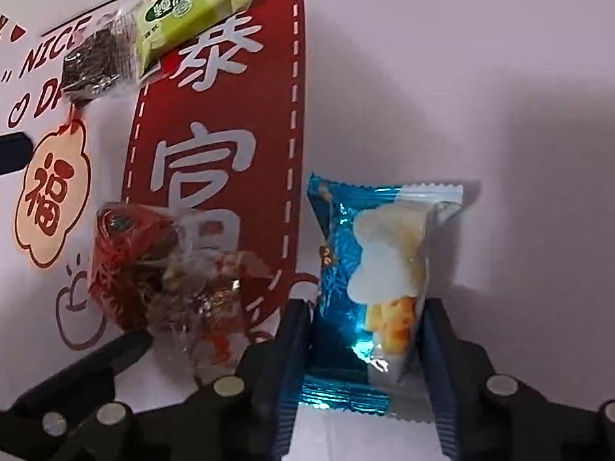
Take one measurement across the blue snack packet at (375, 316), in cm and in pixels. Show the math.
True span ≈ 6.8 cm
Edge pixels: (368, 412), (385, 186)
Span in the image = √((385 − 368)² + (412 − 186)²) = 227 px
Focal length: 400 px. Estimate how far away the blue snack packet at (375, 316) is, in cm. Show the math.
Depth = focal length × true span / span in the image = 400 × 6.8 / 227 = 12.0 cm
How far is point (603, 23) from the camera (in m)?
0.152
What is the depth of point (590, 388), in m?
0.110
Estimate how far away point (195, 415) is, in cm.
6.7
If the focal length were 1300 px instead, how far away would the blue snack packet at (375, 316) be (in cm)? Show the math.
Depth = focal length × true span / span in the image = 1300 × 6.8 / 227 = 38.9 cm
